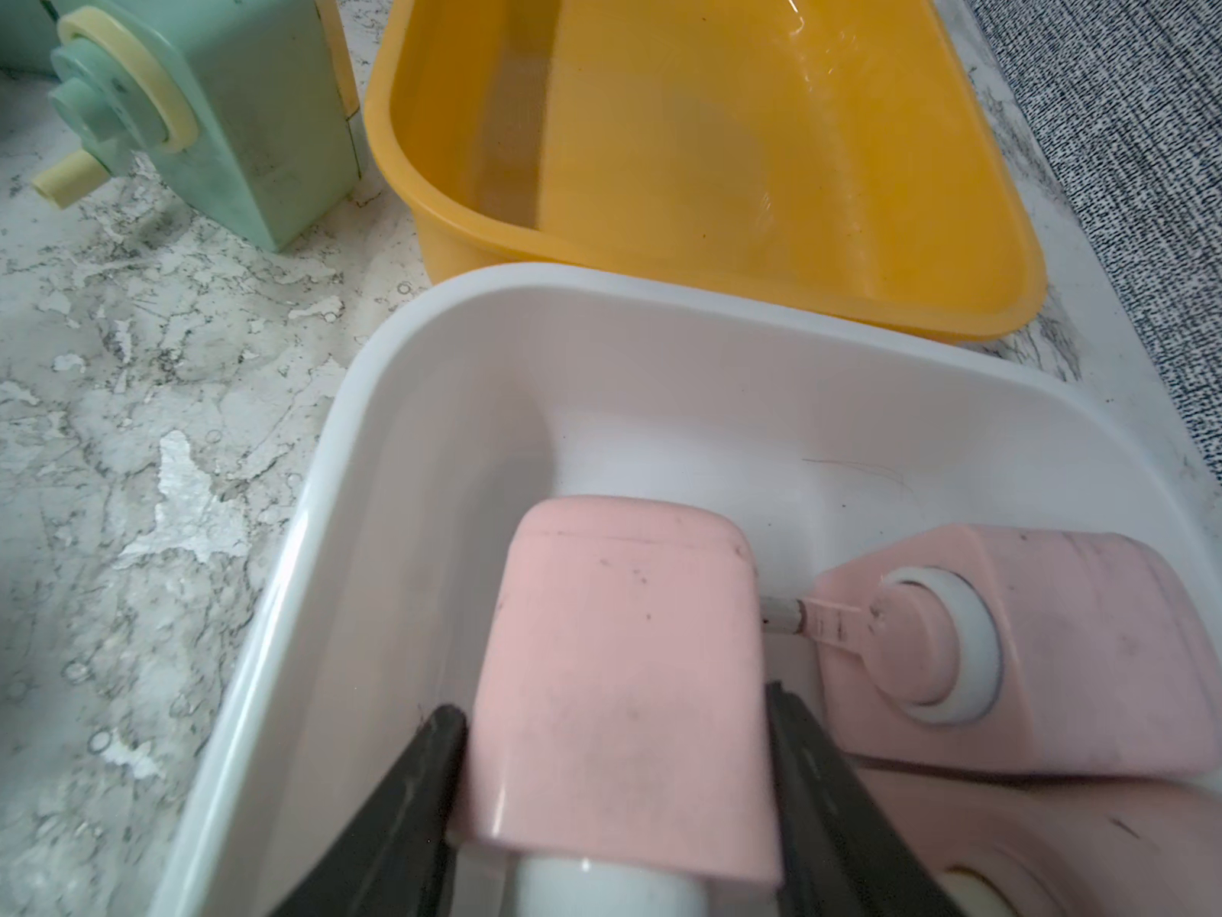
### Pick the farther one: the white tray seen at x=547, y=380 or the pink sharpener seen at x=619, y=733.
white tray

### Teleop here, how wide is the pink sharpener seen at x=619, y=733 so I can set the jaws in cm?
4.5

### Estimate the true distance between the pink sharpener seen at x=619, y=733 and the white tray seen at x=547, y=380. In cm, please.
11.9

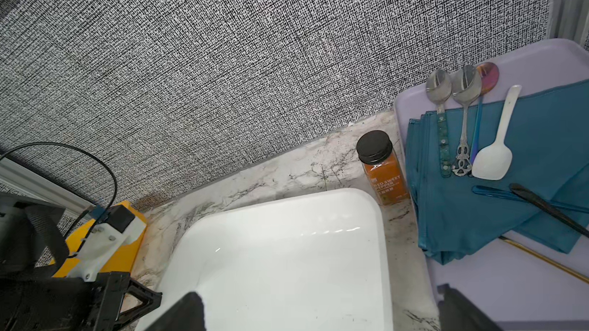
### Teleop here, how wide is the spice jar seen at x=375, y=147 so I can set the jaws in cm?
4.4

### Estimate the true distance between the teal cloth seen at x=571, y=140 and the spice jar seen at x=375, y=147. In cm, please.
23.2

